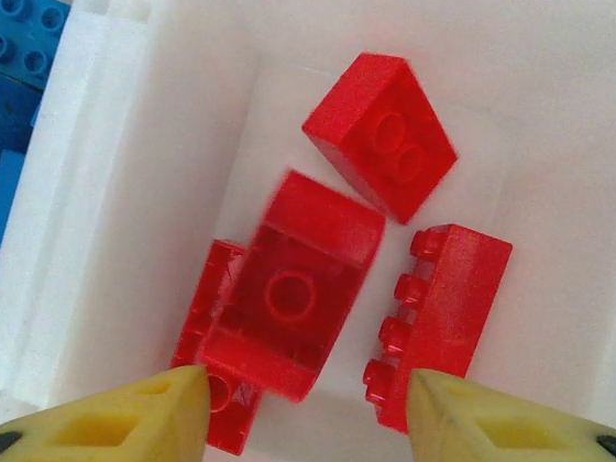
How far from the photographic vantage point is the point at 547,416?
2.77 inches

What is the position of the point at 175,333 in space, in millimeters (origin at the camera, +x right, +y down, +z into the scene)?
(-45, 35, 147)

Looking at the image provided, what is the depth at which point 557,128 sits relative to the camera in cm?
12.8

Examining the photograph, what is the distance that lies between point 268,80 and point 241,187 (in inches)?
1.61

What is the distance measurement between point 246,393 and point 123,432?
0.066m

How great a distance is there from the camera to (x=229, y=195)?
162 millimetres

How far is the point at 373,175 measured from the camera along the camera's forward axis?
13.1 centimetres

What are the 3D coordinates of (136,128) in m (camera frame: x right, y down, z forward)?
(-0.037, -0.022, 0.094)

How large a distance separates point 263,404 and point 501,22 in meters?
0.144

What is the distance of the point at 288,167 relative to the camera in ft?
0.529

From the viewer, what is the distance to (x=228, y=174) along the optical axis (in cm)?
16.0

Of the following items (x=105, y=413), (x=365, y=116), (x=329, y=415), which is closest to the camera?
(x=105, y=413)

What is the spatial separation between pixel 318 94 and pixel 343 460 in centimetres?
13.6

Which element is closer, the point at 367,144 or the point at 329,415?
the point at 367,144

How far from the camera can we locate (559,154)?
12.2cm

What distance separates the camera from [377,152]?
0.419 ft

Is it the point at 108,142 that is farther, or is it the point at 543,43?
the point at 543,43

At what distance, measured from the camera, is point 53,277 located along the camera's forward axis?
8.8cm

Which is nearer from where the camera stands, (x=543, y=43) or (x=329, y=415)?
(x=543, y=43)

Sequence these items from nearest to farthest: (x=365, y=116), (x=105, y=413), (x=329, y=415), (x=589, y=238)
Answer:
(x=105, y=413)
(x=589, y=238)
(x=365, y=116)
(x=329, y=415)

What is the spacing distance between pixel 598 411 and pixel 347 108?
9.3cm

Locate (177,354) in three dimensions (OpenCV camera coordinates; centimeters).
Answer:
(-4.2, 4.0, 13.9)

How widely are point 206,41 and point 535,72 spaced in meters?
0.095
